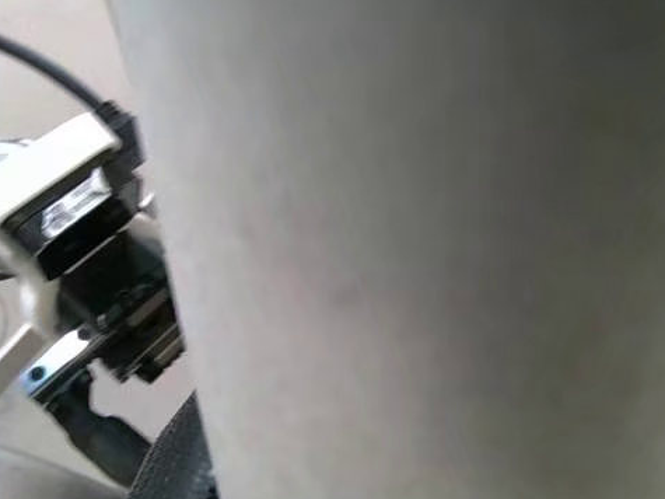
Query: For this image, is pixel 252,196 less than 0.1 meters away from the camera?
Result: yes
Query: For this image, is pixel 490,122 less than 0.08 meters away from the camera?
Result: yes
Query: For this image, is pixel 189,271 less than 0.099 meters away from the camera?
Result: yes
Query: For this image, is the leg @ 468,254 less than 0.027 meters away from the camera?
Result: no
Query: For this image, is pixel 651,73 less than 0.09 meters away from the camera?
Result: yes
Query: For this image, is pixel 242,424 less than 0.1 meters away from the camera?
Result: yes
